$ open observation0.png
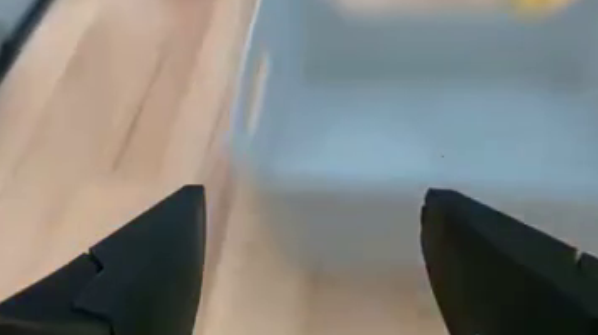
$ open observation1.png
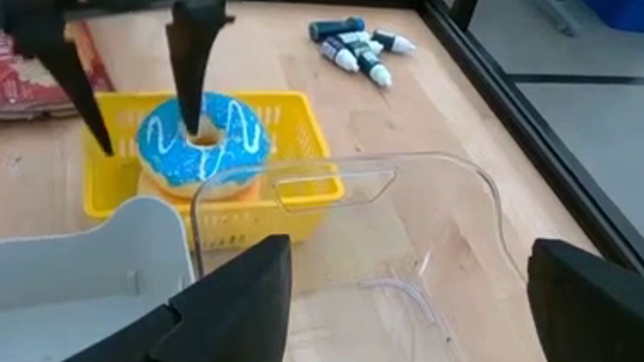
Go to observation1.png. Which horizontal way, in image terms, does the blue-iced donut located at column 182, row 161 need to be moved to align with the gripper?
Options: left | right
right
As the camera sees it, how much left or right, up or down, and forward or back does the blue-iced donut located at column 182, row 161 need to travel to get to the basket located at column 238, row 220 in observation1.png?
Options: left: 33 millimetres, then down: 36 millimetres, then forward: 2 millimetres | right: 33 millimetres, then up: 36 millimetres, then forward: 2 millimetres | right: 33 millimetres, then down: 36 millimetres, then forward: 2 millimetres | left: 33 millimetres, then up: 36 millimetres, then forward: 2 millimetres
right: 33 millimetres, then down: 36 millimetres, then forward: 2 millimetres
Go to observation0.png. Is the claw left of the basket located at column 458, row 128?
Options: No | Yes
Yes
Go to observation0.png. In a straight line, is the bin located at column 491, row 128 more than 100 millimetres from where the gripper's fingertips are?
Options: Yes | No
Yes
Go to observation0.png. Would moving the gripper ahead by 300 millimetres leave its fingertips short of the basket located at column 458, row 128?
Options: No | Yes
No
